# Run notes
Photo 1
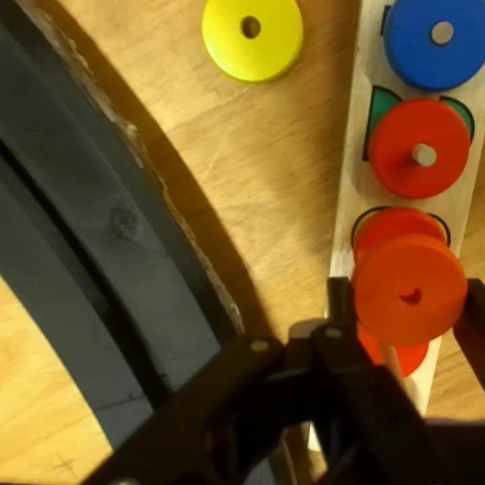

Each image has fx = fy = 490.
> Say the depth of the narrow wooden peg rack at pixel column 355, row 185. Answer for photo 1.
19.7 centimeters.
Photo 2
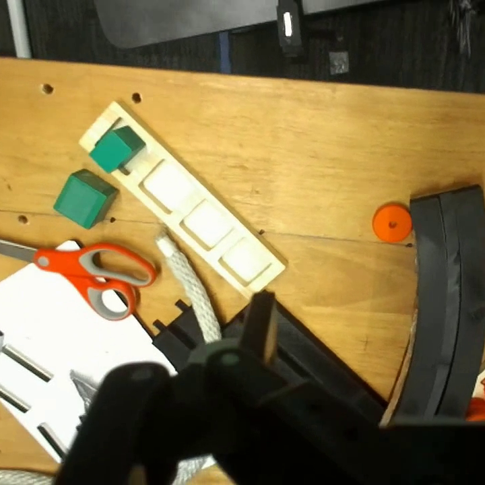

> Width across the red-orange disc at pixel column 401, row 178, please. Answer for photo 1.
3.6 centimeters.
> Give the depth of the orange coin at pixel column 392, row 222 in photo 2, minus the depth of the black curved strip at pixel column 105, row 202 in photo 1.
30.2 centimeters.
